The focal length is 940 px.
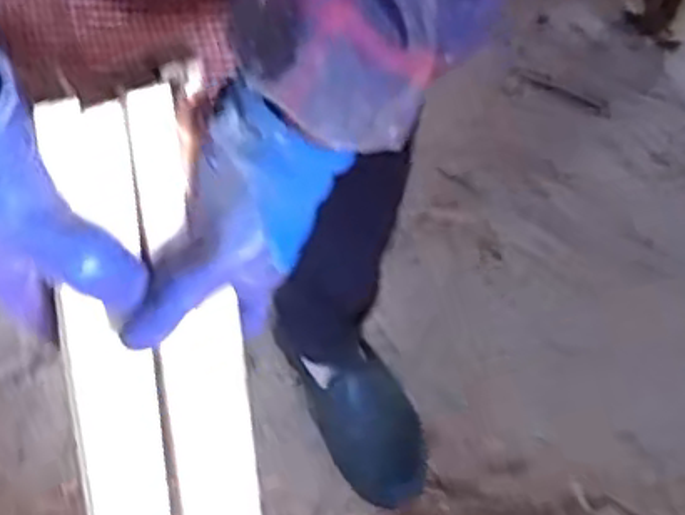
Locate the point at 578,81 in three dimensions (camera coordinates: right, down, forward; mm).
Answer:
(301, -226, 1297)

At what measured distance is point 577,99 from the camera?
1.265 m

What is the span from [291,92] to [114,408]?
19.3cm

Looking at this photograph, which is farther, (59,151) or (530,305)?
(530,305)

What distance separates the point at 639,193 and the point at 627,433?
31.6cm

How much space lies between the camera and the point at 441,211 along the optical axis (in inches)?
44.20

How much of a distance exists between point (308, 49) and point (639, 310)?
81.1 cm

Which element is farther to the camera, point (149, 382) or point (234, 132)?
point (149, 382)

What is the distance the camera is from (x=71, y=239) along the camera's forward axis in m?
0.386

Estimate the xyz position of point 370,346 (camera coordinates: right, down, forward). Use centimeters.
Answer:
(2.7, 9.1, 96.1)

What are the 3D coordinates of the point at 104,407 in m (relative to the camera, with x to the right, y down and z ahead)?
(-0.118, 0.074, 0.452)

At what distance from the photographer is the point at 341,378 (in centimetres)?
89.7

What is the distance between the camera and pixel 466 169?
115.6cm

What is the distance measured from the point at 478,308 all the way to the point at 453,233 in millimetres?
103

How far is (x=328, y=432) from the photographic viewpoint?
0.906 m

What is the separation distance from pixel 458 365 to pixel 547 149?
328 mm

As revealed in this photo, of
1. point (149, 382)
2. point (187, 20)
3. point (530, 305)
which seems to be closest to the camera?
point (149, 382)

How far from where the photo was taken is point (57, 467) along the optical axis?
86.5cm

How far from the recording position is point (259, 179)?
398mm

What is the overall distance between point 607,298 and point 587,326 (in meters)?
0.047

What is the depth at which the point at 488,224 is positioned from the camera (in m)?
1.116

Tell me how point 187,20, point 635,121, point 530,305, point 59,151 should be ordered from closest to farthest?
point 59,151, point 187,20, point 530,305, point 635,121
